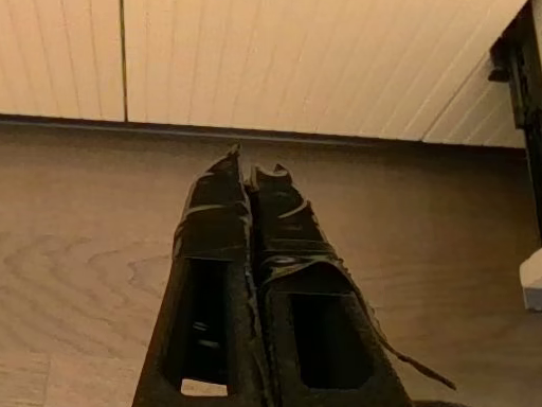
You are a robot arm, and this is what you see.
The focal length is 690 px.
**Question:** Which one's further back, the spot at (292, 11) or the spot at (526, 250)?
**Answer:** The spot at (526, 250) sits farther back.

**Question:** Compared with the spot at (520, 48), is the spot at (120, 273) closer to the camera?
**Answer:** No.

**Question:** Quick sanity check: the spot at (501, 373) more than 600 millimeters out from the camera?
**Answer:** Yes.

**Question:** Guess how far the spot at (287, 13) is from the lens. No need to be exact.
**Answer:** It's roughly 534 millimeters from the lens.

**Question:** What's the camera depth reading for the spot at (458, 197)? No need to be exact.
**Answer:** Somewhere near 852 millimeters.

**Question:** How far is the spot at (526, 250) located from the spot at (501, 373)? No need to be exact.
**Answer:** About 152 millimeters.

